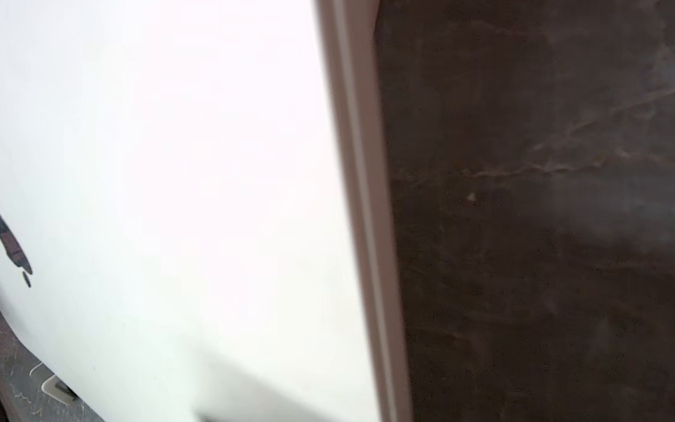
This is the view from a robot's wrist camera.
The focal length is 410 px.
Report the depth value at the spot at pixel <6, 273>. roughly 7.5 inches
What distance is the spot at pixel <427, 150> from the camera at? roughly 5.7 inches
How far away does the spot at pixel <392, 29> sit from the point where this was shot? roughly 6.4 inches
please estimate depth for the spot at pixel <253, 264> roughly 2.3 inches
Is the spot at pixel <488, 157> set back farther from the camera than the spot at pixel <167, 150>? yes
How far is the spot at pixel <27, 289> to the spot at pixel <427, 150>? roughly 7.2 inches
I want to know how far the spot at pixel <27, 289> is from the camera. roughly 6.9 inches
